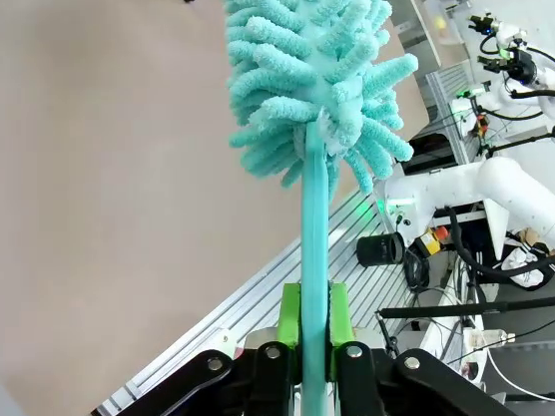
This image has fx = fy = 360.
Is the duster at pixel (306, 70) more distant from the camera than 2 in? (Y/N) Y
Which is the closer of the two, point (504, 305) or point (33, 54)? point (33, 54)
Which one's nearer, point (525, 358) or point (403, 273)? point (403, 273)
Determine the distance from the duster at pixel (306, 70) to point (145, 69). ~13.3 in
